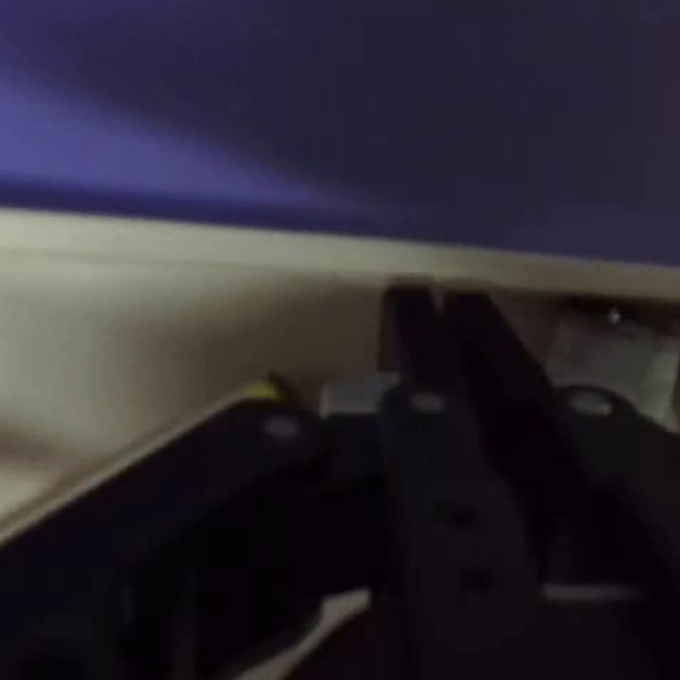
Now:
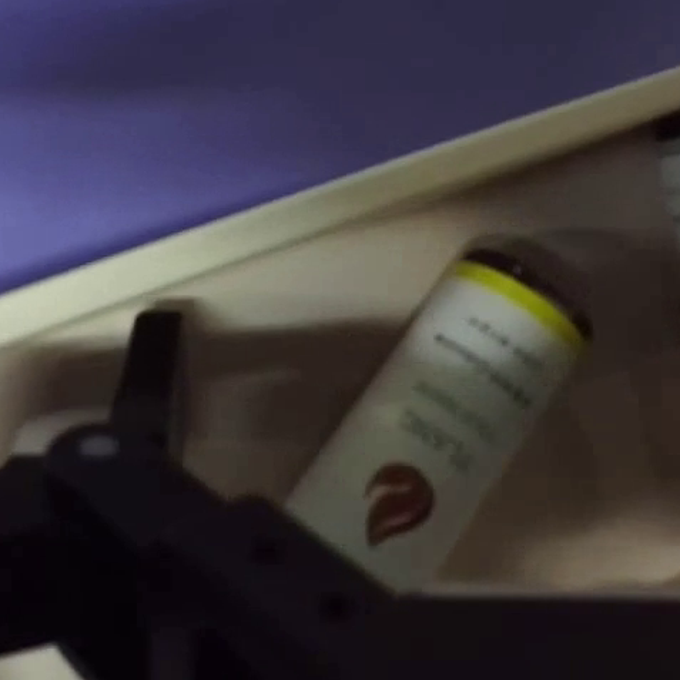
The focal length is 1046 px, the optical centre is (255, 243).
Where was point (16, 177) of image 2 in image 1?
[35, 133]
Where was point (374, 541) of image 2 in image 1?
hidden
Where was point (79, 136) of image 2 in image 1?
[102, 119]
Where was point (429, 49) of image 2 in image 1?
[417, 162]
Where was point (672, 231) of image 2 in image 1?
hidden
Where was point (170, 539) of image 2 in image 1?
on the gripper
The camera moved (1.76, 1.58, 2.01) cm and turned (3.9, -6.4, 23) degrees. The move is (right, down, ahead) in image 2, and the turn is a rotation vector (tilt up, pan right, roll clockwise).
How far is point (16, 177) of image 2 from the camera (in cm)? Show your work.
In image 1: (35, 133)
Lens distortion: small
With the camera's turn undone = (35, 133) rotated by (-3.9, 6.4, -23) degrees = (141, 274)
Disparity in x = 141 - 16 = 125 px
Pixels from centre = 141 - 255 = -114 px
Depth = (focal length * move right - pixels from centre * move ahead) / disparity = (1046 * 1.76 - (-114) * 2.01) / 125 = (1840.96 - (-229.14)) / 125 = 2070.1 / 125 = 16.6 cm
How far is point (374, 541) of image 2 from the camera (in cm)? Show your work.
In image 1: hidden, so can't triangulate
Depth ~ 15.4 cm
